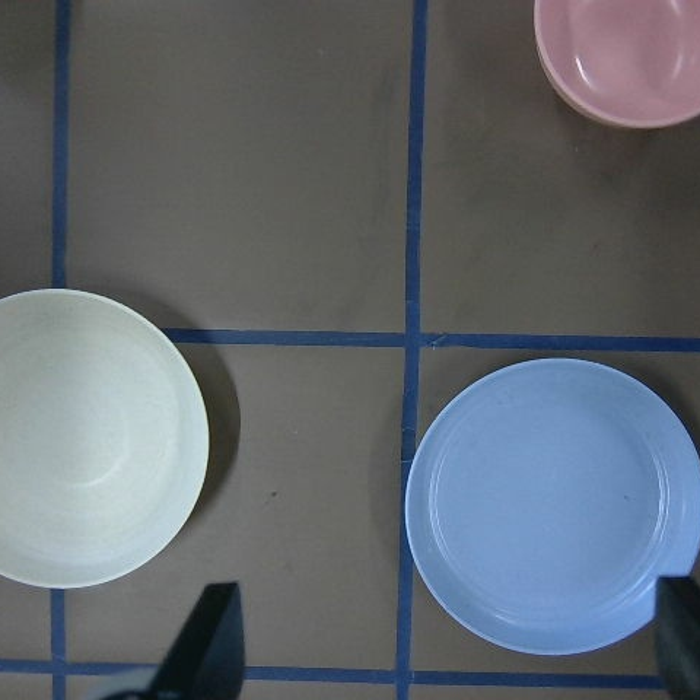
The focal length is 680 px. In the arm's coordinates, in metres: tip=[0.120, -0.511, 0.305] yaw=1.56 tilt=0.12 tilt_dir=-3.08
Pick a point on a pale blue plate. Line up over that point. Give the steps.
Pale blue plate: pixel (557, 481)
Spot straight below the gripper: (417, 436)
Error right in the picture ≈ 0.097 m
Error up in the picture ≈ -0.034 m
Picture right, in the arm's axes = (cos(yaw), sin(yaw)) = (cos(1.56), sin(1.56)) = (0.011, 1.000)
Picture up, in the arm's axes = (-sin(yaw), cos(yaw)) = (-1.000, 0.011)
Move = error right × picture right + error up × picture up = 0.097 × (0.011, 1.000) + (-0.034) × (-1.000, 0.011) = (0.035, 0.097) m
New position = tip + move = (0.120, -0.511) + (0.035, 0.097) = (0.155, -0.414) m
Distance to move = √(0.035² + 0.097²) = 0.103 m
Lined up before moving (within 0.02 m)? 0.103 ≥ 0.02, so no
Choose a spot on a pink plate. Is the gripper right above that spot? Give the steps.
Pink plate: pixel (642, 64)
Spot straight below the gripper: (417, 436)
Error right in the picture ≈ 0.158 m
Error up in the picture ≈ 0.251 m
Picture right, in the arm's axes = (cos(yaw), sin(yaw)) = (cos(1.56), sin(1.56)) = (0.011, 1.000)
Picture up, in the arm's axes = (-sin(yaw), cos(yaw)) = (-1.000, 0.011)
Move = error right × picture right + error up × picture up = 0.158 × (0.011, 1.000) + 0.251 × (-1.000, 0.011) = (-0.249, 0.161) m
New position = tip + move = (0.120, -0.511) + (-0.249, 0.161) = (-0.129, -0.350) m
Distance to move = √((-0.249)² + 0.161²) = 0.297 m
Lined up (within 0.02 m)? 0.297 ≥ 0.02, so no
